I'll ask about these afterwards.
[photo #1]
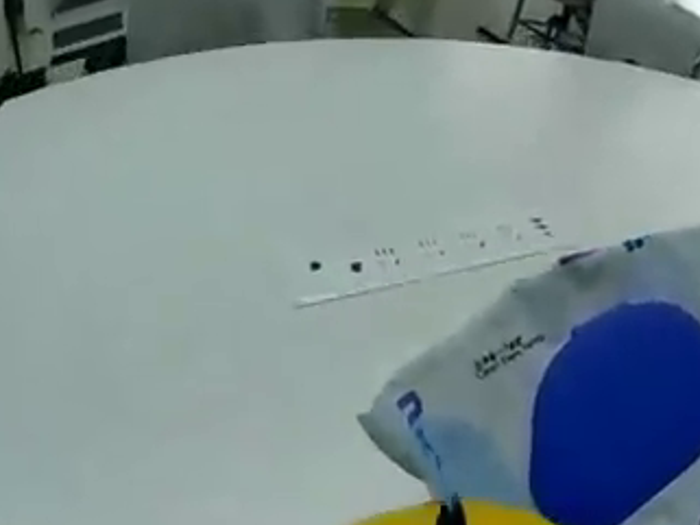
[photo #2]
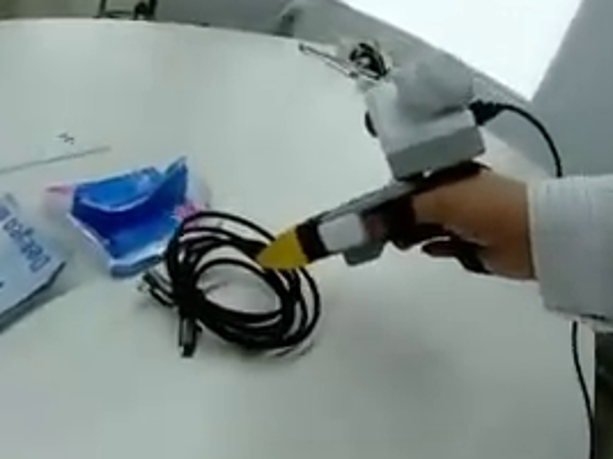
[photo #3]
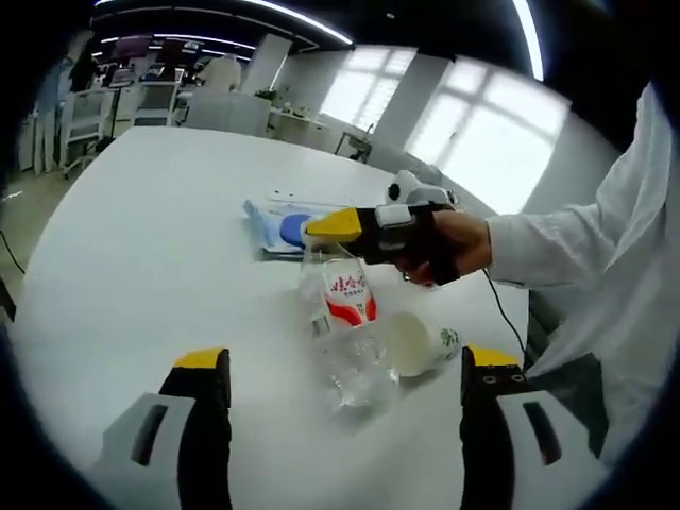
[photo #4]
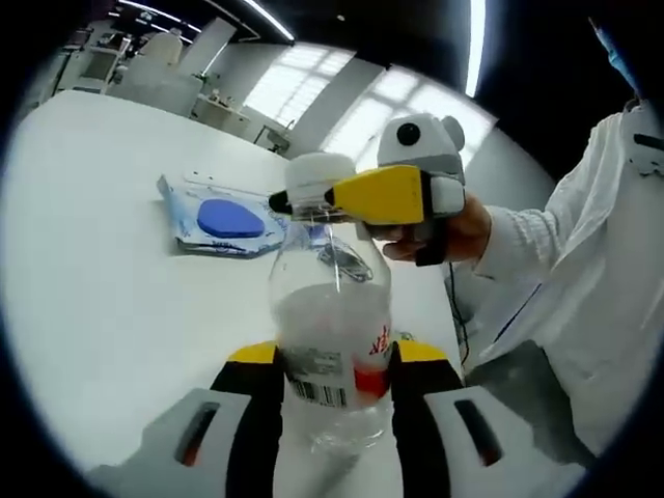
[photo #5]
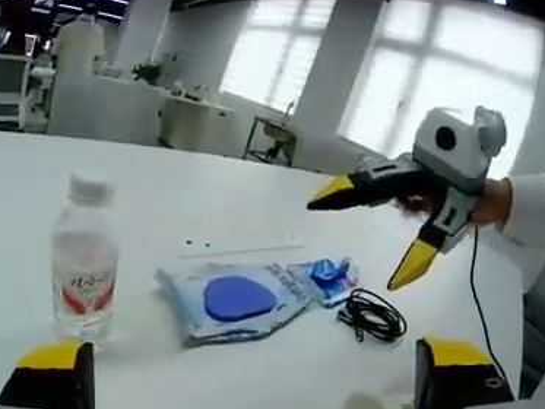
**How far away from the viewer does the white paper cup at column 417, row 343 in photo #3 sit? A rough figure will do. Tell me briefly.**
Approximately 21 centimetres.

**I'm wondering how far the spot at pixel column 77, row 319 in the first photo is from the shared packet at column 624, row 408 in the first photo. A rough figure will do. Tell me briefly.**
Approximately 38 centimetres.

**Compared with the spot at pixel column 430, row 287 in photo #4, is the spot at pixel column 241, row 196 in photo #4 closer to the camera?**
yes

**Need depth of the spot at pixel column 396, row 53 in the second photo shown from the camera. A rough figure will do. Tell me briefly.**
Looks like 238 centimetres.

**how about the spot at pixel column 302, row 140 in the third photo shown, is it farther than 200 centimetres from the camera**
yes

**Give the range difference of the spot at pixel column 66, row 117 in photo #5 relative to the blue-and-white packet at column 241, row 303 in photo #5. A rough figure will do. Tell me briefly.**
Estimated 48 centimetres.

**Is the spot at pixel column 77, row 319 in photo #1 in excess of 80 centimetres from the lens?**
no

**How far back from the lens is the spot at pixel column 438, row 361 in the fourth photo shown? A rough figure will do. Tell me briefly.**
Estimated at 8 centimetres.

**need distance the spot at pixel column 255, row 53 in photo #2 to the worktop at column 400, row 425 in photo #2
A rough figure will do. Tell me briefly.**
It's about 107 centimetres.

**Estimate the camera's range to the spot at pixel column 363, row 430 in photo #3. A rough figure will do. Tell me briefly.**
Close to 15 centimetres.

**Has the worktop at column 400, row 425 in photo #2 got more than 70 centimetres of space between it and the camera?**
no

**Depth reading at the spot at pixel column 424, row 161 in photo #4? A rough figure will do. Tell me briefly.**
Looks like 16 centimetres.

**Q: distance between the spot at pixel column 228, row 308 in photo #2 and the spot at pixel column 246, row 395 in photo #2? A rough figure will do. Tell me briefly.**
roughly 6 centimetres

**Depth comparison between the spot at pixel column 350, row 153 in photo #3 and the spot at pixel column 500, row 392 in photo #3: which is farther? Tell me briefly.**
The spot at pixel column 350, row 153 in photo #3 sits farther back.

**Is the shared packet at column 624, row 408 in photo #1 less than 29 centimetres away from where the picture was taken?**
yes

